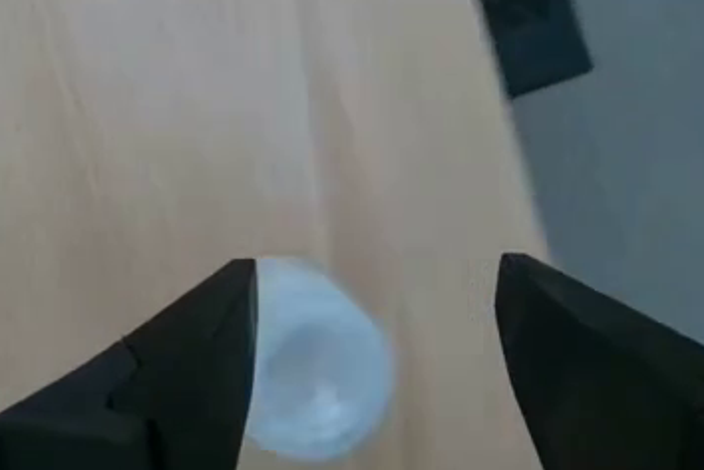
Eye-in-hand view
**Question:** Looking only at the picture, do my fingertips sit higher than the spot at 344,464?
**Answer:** Yes.

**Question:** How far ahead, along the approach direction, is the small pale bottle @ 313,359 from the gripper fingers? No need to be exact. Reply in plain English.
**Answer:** Close to 0.05 m.

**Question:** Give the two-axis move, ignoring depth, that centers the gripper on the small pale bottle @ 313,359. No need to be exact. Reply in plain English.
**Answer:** It needs 0.01 m to the left and 0.05 m down.

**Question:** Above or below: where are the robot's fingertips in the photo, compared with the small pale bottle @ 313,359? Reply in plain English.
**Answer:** In the photo, the robot's fingertips are above the small pale bottle @ 313,359.

